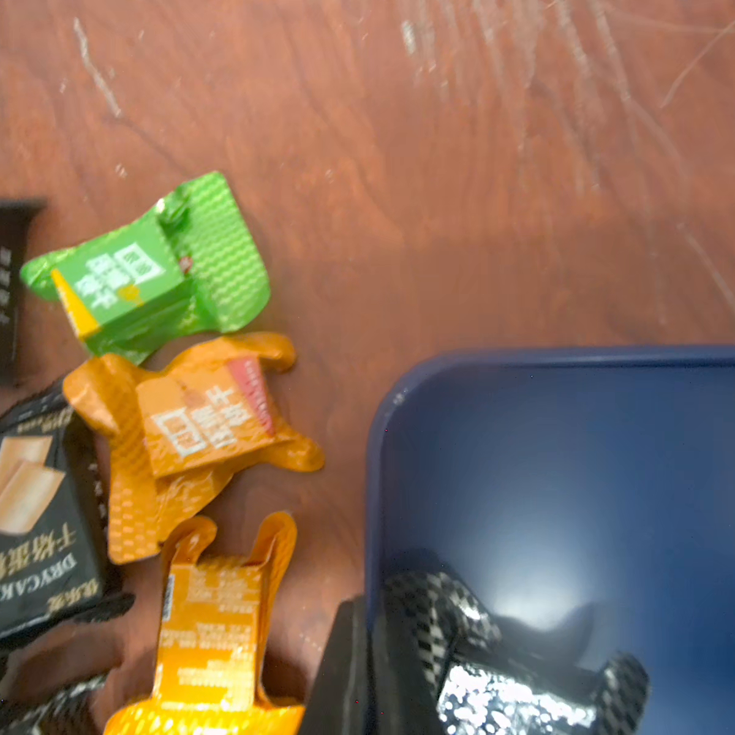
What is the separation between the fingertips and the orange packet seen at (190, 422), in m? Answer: The gap is 0.087m.
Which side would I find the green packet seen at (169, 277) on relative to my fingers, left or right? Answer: Left!
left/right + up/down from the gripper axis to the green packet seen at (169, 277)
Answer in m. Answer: Move the gripper 0.077m left and 0.049m up.
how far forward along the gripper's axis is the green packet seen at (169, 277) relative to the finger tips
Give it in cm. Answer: 9.4cm forward.
